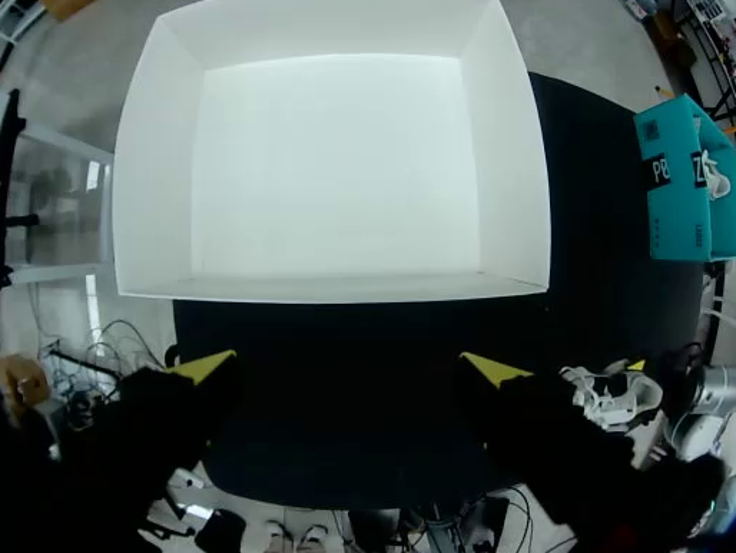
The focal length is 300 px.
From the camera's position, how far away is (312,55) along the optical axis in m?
0.32

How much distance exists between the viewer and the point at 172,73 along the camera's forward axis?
238mm

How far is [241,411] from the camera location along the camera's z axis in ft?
1.20

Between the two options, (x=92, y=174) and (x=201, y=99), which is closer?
(x=201, y=99)

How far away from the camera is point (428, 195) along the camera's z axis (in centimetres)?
34.8

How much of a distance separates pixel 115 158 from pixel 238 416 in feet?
1.18

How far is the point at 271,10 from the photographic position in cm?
22.6

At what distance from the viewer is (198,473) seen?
116.6 centimetres

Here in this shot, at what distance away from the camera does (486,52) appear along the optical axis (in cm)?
25.4

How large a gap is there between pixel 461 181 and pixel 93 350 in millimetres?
1838

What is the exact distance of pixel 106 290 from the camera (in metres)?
1.09

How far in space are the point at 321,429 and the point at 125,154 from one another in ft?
1.32

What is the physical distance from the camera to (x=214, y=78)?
1.022 ft

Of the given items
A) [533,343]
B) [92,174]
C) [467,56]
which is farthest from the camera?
[92,174]

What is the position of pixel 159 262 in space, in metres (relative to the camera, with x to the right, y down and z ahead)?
(-0.220, -0.011, 0.265)

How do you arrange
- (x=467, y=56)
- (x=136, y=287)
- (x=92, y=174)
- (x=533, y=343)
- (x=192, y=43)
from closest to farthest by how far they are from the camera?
(x=136, y=287) → (x=192, y=43) → (x=467, y=56) → (x=533, y=343) → (x=92, y=174)

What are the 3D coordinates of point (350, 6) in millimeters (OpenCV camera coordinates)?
(-13, -298, 235)

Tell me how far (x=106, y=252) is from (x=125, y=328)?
1.415 feet

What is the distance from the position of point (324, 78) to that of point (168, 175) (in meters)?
0.23

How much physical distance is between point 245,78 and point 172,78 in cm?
10.5

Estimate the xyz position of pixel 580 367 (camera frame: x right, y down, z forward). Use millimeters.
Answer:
(355, 157, 394)

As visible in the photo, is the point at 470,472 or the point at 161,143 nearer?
the point at 161,143

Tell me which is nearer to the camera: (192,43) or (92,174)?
(192,43)
